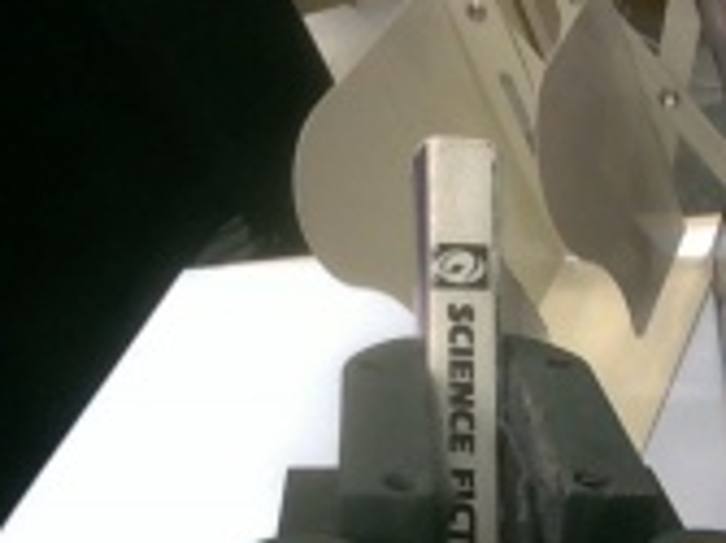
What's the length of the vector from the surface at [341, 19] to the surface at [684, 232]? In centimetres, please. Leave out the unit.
235.9
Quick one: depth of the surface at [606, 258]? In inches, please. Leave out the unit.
15.4
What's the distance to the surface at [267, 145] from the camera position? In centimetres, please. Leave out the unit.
173.5
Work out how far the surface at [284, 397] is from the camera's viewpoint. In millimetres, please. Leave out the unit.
535
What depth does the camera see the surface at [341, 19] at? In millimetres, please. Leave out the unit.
2719
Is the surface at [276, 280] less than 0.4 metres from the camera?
no
